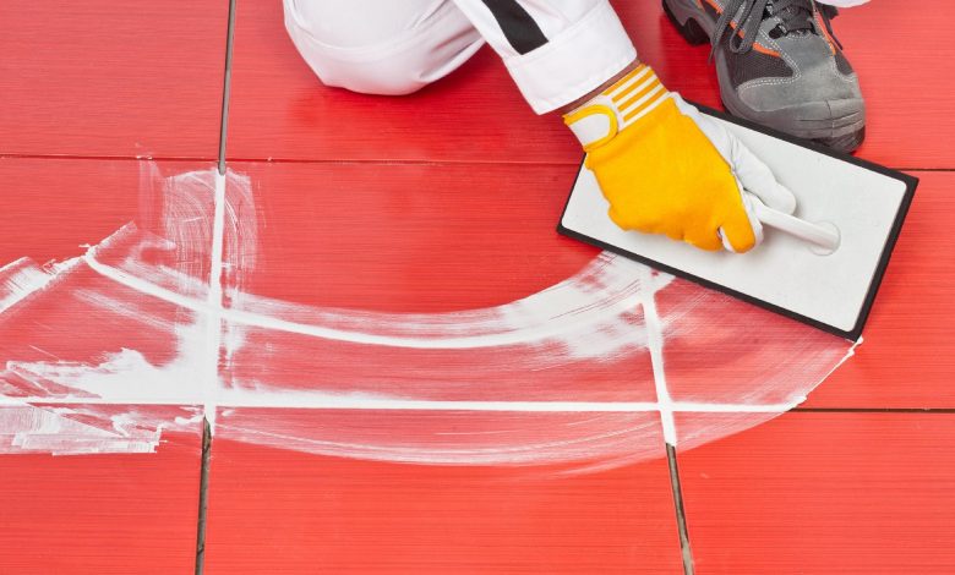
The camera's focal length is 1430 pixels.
What's the minimum gripper opening that fits around the yellow and white work glove seen at <674, 165> in millimeters? No need to be exact. Leave out the unit.
103
How much distance separates the camera from the glove cuff in millimeters? No need to be exact. Leave out the unit.
1062
real length of the red ceramic tile seen at <426, 288> in millimeters? No need to be exact. Leave out the unit.
330
What depth would a depth sensor at the camera report for the red ceramic tile seen at <426, 288> in millimeters? No need to be exact. Leave out the unit.
1137
is the rubber grout float over 300 mm wide
Return a boolean.
false
how long is the thing, the rubber grout float
Answer in millimeters. No need to be exact. Leave out the unit.
262
How far off is the rubber grout float from whoever took this picture in millimeters? No need to be exact. Leave out the unit.
1112
